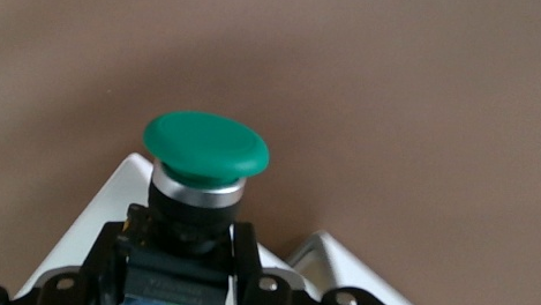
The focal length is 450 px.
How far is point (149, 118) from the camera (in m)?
0.395
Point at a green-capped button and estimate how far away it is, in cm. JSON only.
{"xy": [209, 149], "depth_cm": 13.2}
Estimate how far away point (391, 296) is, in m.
0.405
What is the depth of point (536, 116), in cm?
37.2
